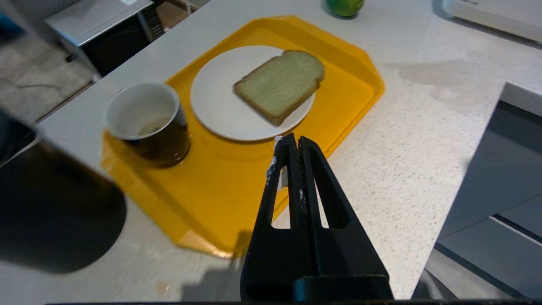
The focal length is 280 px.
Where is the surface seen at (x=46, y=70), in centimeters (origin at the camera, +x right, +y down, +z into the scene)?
(-148.9, -56.5, 180.2)

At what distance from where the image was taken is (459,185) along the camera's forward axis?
1.279ft

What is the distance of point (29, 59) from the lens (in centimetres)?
185.8

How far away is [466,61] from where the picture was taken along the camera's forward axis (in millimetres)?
509

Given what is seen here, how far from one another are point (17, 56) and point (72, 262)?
2309mm

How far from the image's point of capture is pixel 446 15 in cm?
57.6

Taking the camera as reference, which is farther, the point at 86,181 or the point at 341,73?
the point at 341,73

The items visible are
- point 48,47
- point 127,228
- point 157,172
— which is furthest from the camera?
point 48,47

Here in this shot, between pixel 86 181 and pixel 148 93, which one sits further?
pixel 148 93

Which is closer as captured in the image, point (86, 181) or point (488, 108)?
point (86, 181)

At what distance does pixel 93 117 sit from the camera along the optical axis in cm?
45.8

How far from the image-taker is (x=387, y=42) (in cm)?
54.0

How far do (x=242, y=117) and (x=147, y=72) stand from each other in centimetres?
22.2

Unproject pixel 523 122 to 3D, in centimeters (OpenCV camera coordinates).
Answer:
(48.4, -6.5, 52.4)

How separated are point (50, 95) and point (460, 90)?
6.893 ft

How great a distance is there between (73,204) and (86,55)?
1.545 metres

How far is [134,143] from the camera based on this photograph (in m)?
0.333

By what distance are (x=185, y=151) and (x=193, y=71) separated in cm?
17.2

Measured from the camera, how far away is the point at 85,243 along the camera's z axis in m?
0.324

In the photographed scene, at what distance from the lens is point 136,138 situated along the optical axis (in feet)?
1.060

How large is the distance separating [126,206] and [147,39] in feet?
5.360

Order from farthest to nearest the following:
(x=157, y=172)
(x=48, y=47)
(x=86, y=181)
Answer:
(x=48, y=47)
(x=157, y=172)
(x=86, y=181)

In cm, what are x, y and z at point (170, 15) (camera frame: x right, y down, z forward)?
(-74.4, -103.4, 201.1)
